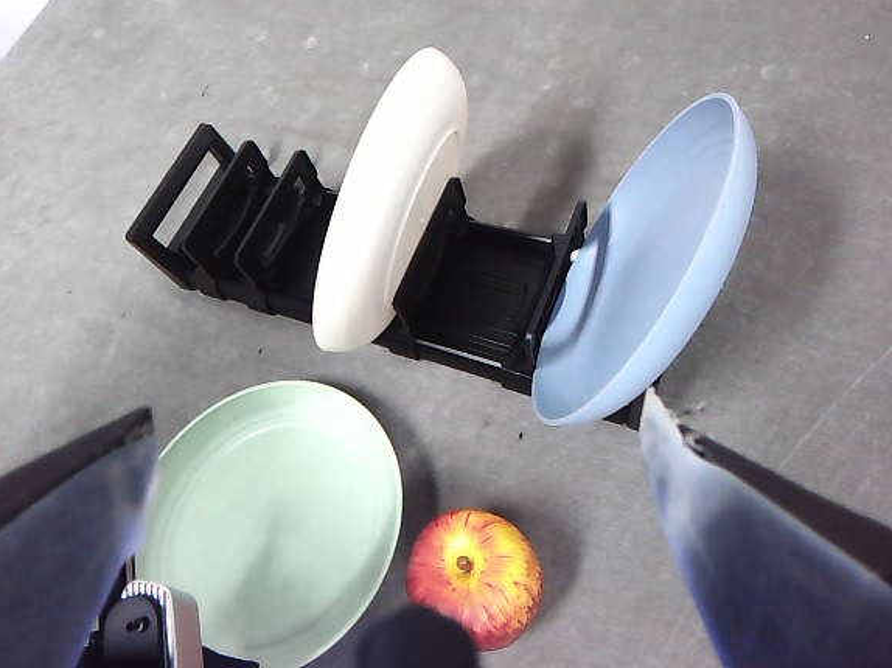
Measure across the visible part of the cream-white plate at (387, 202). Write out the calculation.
True span ≈ 17.6 cm
Edges: (323, 350), (450, 60)
Apparent span = sqrt((450 - 323)^2 + (350 - 60)^2) = 317 px
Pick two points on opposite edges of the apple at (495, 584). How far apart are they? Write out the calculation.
True span ≈ 7.2 cm
Edges: (423, 532), (536, 615)
Apparent span = sqrt((536 - 423)^2 + (615 - 532)^2) = 140 px
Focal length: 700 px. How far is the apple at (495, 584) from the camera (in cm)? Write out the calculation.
Depth = focal length * true span / apparent span = 700 * 7.2 / 140 = 36.0 cm
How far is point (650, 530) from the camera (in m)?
0.41
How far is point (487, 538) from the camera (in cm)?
37.2
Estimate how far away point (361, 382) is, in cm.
51.2
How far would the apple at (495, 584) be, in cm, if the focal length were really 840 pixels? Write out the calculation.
Depth = focal length * true span / apparent span = 840 * 7.2 / 140 = 43.2 cm
